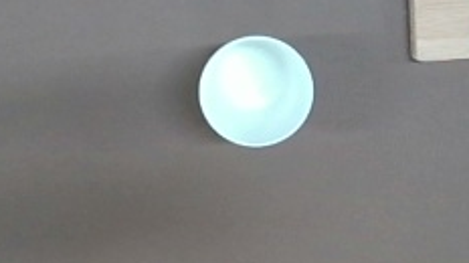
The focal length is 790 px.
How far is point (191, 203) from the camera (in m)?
0.63
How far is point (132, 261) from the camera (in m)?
0.64
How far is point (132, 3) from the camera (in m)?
0.60
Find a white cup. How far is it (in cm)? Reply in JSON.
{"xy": [255, 85], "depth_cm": 57.3}
